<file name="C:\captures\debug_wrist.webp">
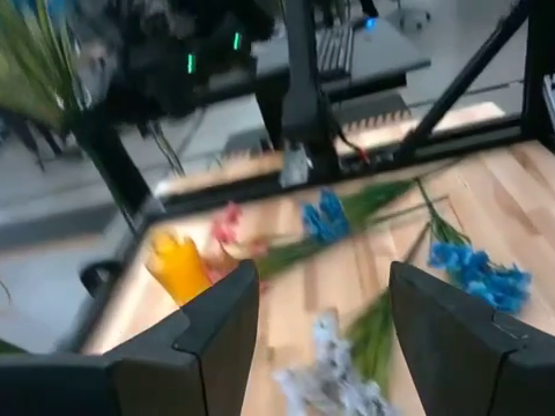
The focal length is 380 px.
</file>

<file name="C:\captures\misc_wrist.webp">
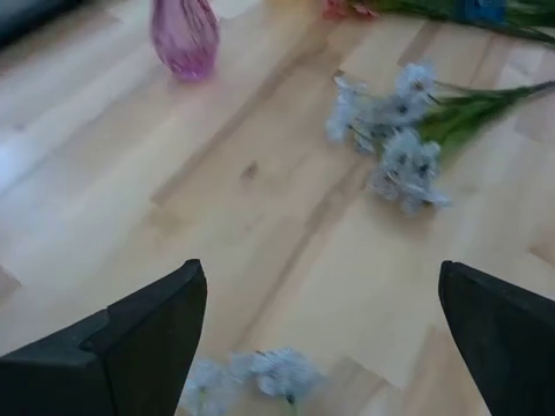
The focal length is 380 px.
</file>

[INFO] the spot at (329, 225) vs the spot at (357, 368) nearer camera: The spot at (357, 368).
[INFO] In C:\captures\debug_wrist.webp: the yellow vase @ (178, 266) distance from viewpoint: 0.515 m.
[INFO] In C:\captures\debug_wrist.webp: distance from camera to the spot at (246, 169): 0.814 m.
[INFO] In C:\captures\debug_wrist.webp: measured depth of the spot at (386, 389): 0.361 m.
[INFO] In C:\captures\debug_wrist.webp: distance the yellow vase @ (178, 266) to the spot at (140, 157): 3.176 m.
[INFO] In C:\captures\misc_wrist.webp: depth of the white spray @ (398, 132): 0.305 m.
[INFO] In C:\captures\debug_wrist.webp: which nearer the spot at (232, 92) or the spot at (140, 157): The spot at (232, 92).
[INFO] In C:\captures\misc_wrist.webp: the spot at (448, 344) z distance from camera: 0.237 m.
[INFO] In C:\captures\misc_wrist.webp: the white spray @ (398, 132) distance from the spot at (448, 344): 0.166 m.
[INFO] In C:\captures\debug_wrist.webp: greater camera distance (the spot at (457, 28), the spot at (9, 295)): The spot at (457, 28).
